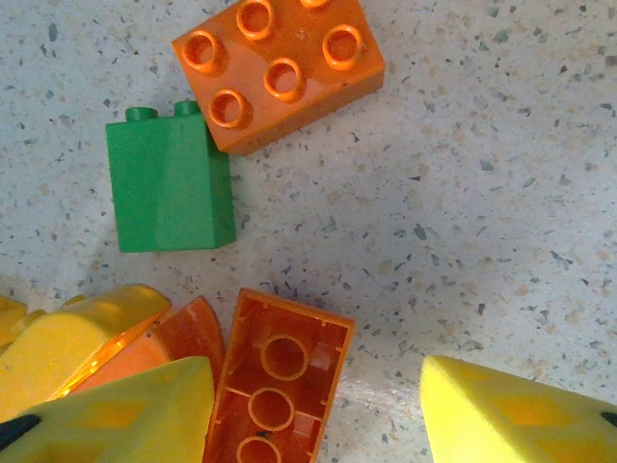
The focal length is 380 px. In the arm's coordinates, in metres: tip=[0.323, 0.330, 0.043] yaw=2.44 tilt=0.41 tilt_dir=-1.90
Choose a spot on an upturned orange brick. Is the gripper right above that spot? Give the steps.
Upturned orange brick: pixel (281, 381)
Where the gripper would land: (321, 359)
Offset right in the picture ≈ -0.010 m
Offset up in the picture ≈ -0.006 m
Picture right, in the arm's axes = (cos(yaw), sin(yaw)) = (cos(2.44), sin(2.44)) = (-0.764, 0.645)
Picture up, in the arm's axes = (-sin(yaw), cos(yaw)) = (-0.645, -0.764)
Move = offset right × picture right + offset up × picture up = -0.010 × (-0.764, 0.645) + (-0.006) × (-0.645, -0.764) = (0.012, -0.002) m
Goal = tip + move = (0.323, 0.330) + (0.012, -0.002) = (0.335, 0.328) m
Length of the move = √(0.012² + (-0.002)²) = 0.012 m
Lined up (within 0.02 m)? 0.012 < 0.02, so yes
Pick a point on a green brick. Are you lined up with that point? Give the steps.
Green brick: pixel (169, 188)
Where the gripper would land: (321, 359)
Offset right in the picture ≈ -0.043 m
Offset up in the picture ≈ 0.048 m
Picture right, in the arm's axes = (cos(yaw), sin(yaw)) = (cos(2.44), sin(2.44)) = (-0.764, 0.645)
Picture up, in the arm's axes = (-sin(yaw), cos(yaw)) = (-0.645, -0.764)
Move = offset right × picture right + offset up × picture up = -0.043 × (-0.764, 0.645) + 0.048 × (-0.645, -0.764) = (0.002, -0.064) m
Goal = tip + move = (0.323, 0.330) + (0.002, -0.064) = (0.325, 0.266) m
Length of the move = √(0.002² + (-0.064)²) = 0.064 m
Lined up (within 0.02 m)? 0.064 ≥ 0.02, so no
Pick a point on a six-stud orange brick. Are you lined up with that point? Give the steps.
Six-stud orange brick: pixel (281, 68)
Where the gripper would land: (321, 359)
Offset right in the picture ≈ -0.008 m
Offset up in the picture ≈ 0.076 m
Picture right, in the arm's axes = (cos(yaw), sin(yaw)) = (cos(2.44), sin(2.44)) = (-0.764, 0.645)
Picture up, in the arm's axes = (-sin(yaw), cos(yaw)) = (-0.645, -0.764)
Move = offset right × picture right + offset up × picture up = -0.008 × (-0.764, 0.645) + 0.076 × (-0.645, -0.764) = (-0.043, -0.063) m
Goal = tip + move = (0.323, 0.330) + (-0.043, -0.063) = (0.280, 0.267) m
Length of the move = √((-0.043)² + (-0.063)²) = 0.076 m
Lined up (within 0.02 m)? 0.076 ≥ 0.02, so no
